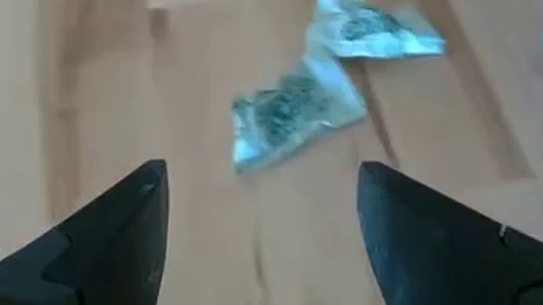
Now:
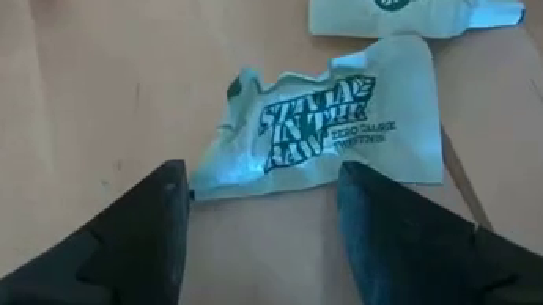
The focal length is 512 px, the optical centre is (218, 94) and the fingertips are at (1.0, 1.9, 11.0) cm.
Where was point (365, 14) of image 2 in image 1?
[336, 43]
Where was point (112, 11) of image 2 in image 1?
[196, 39]
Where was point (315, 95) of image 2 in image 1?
[280, 96]
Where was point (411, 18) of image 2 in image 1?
[363, 45]
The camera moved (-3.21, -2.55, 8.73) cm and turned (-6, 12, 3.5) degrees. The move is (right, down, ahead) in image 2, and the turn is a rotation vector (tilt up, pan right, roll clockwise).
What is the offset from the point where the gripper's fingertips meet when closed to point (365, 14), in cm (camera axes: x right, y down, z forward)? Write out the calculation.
Match in image 1: (336, 43)
Lens distortion: small
With the camera's turn undone = (336, 43) rotated by (6, -12, -3.5) degrees = (223, -14)
Disparity in x = 223 - 365 = -142 px
Pixels from centre = 223 - 218 = 5 px
Depth = (focal length · move right - pixels from centre · move ahead) / disparity = (512 · (-3.21) - 5 · 8.73) / (-142) = (-1643.52 - 43.65) / (-142) = -1687.17 / (-142) = 11.9 cm
Right of the camera = (x - centre x) · depth / focal length = (365 - 218) · 11.9 / 512 = 3.4 cm
Down from the camera = (y - centre y) · depth / focal length = (14 - 94) · 11.9 / 512 = -1.9 cm
From the fingertips = (right, down, depth) - fingertips = (3.4, -1.9, 11.9) - (1.0, 1.9, 11.0) = (2.4, -3.8, 0.9) cm
Between the fingers? no
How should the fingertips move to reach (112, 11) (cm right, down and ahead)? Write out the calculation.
Match in image 1: (196, 39)
Lens distortion: small
With the camera's turn undone = (196, 39) rotated by (6, -12, -3.5) degrees = (79, -14)
Disparity in x = 79 - 112 = -33 px
Pixels from centre = 79 - 218 = -139 px
Depth = (focal length · move right - pixels from centre · move ahead) / disparity = (512 · (-3.21) - (-139) · 8.73) / (-33) = (-1643.52 - (-1213.47)) / (-33) = -430.05 / (-33) = 13.0 cm
Right of the camera = (x - centre x) · depth / focal length = (112 - 218) · 13.0 / 512 = -2.7 cm
Down from the camera = (y - centre y) · depth / focal length = (11 - 94) · 13.0 / 512 = -2.1 cm
From the fingertips = (right, down, depth) - fingertips = (-2.7, -2.1, 13.0) - (1.0, 1.9, 11.0) = (-3.7, -4.0, 2.0) cm
Between the fingers? no
